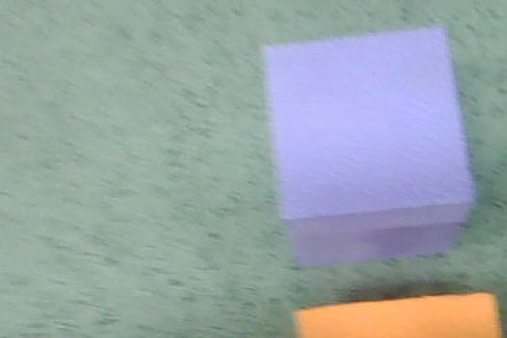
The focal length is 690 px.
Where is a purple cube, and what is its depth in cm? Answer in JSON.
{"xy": [377, 185], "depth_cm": 21.7}
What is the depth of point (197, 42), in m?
0.300
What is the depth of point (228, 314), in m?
0.270
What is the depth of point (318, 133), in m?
0.222
